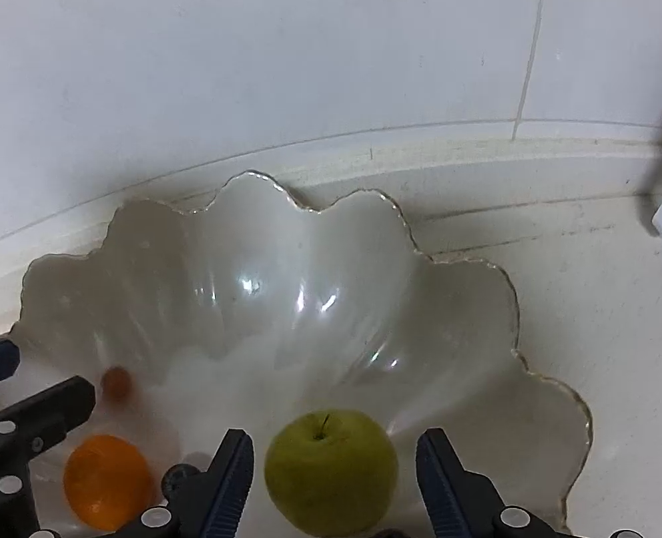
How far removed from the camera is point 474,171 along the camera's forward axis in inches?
9.63

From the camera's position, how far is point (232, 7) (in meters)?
0.155

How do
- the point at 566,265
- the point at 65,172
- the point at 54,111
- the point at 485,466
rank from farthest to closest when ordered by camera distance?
the point at 566,265
the point at 65,172
the point at 54,111
the point at 485,466

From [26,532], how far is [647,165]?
16.05 inches

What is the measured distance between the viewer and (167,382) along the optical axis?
200mm

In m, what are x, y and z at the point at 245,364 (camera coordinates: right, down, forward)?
(-0.043, 0.048, 0.202)

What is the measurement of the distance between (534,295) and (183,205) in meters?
0.217

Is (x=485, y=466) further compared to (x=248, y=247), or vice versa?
(x=248, y=247)

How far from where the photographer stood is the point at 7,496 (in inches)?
2.45

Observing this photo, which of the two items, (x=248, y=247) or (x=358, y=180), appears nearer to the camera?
(x=248, y=247)

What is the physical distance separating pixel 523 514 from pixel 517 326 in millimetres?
86

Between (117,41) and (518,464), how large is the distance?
0.245 meters

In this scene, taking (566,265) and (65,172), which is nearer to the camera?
(65,172)

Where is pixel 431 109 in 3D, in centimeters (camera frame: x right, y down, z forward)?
(5.7, -9.3, 22.0)

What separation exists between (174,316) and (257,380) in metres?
0.057

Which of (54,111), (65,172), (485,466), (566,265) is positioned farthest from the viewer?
(566,265)

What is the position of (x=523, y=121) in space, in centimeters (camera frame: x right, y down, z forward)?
(12.1, -9.8, 23.1)

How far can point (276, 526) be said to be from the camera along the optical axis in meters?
0.154

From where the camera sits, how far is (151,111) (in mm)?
187

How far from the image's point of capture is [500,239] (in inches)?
10.00

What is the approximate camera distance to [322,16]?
0.167 metres

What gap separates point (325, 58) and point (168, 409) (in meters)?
0.194

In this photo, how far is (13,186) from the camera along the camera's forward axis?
7.51 inches
